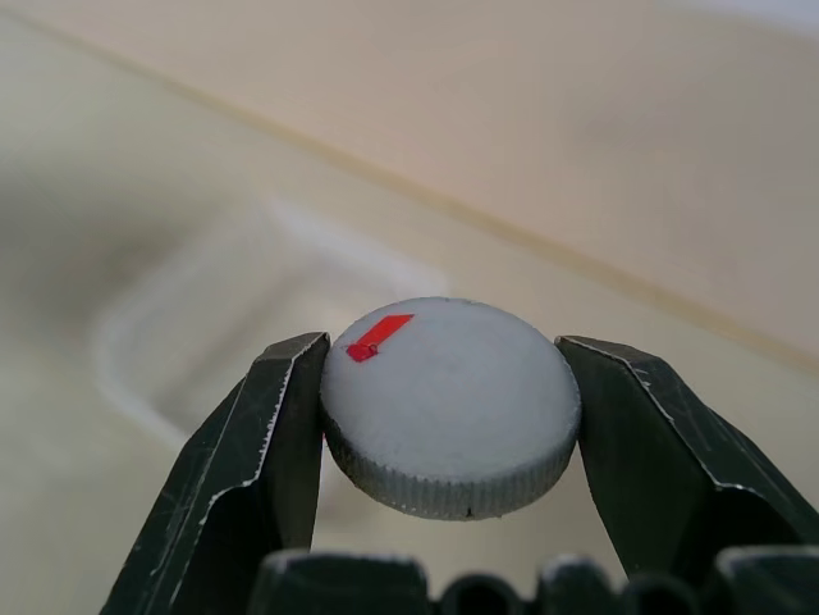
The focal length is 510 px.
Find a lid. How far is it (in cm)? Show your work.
Position in the image: (447, 404)
Opposite edges: (322, 403), (580, 415)
Size in the image = sqrt((580 - 322)^2 + (415 - 403)^2) = 258 px
Real size: about 4.4 cm
Depth = focal length * real size / size in the image = 510 * 4.4 / 258 = 8.7 cm
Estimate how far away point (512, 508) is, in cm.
7.7
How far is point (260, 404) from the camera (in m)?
0.069
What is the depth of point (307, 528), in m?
0.075
